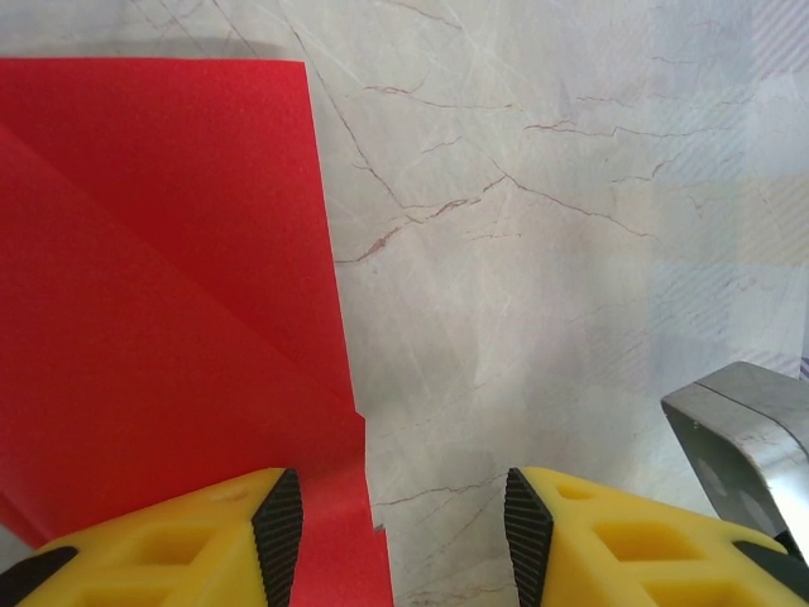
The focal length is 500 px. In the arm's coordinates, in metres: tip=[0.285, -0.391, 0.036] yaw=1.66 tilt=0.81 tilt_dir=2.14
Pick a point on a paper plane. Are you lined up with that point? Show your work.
Paper plane: at (164, 291)
Spot straight below the gripper: (350, 467)
Gap right in the picture: about -0.035 m
Gap up in the picture: about 0.039 m
Picture right, in the arm's axes = (cos(yaw), sin(yaw)) = (cos(1.66), sin(1.66)) = (-0.089, 0.996)
Picture up, in the arm's axes = (-sin(yaw), cos(yaw)) = (-0.996, -0.089)
Move = gap right * picture right + gap up * picture up = -0.035 * (-0.089, 0.996) + 0.039 * (-0.996, -0.089) = (-0.036, -0.038) m
Target = tip + move = (0.285, -0.391) + (-0.036, -0.038) = (0.249, -0.429) m
Distance to move = sqrt((-0.036)^2 + (-0.038)^2) = 0.052 m
Lined up (within 0.02 m)? 0.052 >= 0.02, so no
